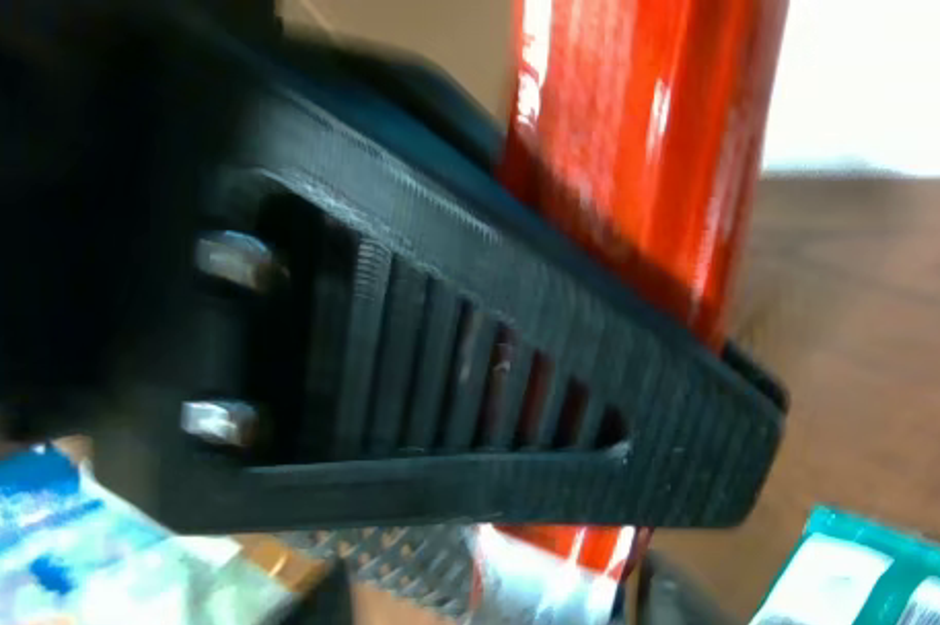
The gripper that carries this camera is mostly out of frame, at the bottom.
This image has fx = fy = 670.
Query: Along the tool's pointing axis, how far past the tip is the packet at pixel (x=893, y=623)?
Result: about 21.3 cm
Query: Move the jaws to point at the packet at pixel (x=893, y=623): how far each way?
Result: 23.3 cm right / 21.9 cm down
